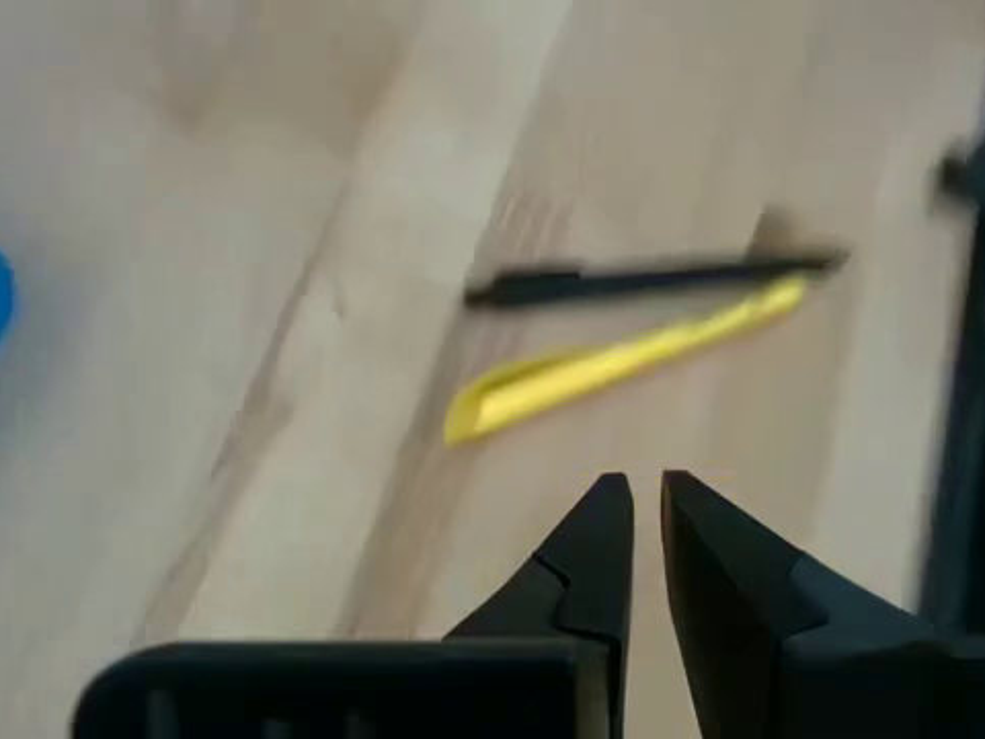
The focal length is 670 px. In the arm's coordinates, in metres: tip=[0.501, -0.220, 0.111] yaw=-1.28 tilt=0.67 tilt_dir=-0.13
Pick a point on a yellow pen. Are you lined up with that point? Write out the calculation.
Yellow pen: at (624, 364)
Spot straight below the gripper: (509, 520)
Gap right in the image ≈ 0.036 m
Gap up in the image ≈ 0.050 m
Image right, in the arm's axes = (cos(yaw), sin(yaw)) = (cos(-1.28), sin(-1.28)) = (0.287, -0.958)
Image up, in the arm's axes = (-sin(yaw), cos(yaw)) = (0.958, 0.287)
Move = gap right * image right + gap up * image up = 0.036 * (0.287, -0.958) + 0.050 * (0.958, 0.287) = (0.058, -0.020) m
Target = tip + move = (0.501, -0.220) + (0.058, -0.020) = (0.559, -0.240) m
Distance to move = sqrt(0.058^2 + (-0.020)^2) = 0.061 m
Lined up (within 0.02 m)? 0.061 >= 0.02, so no
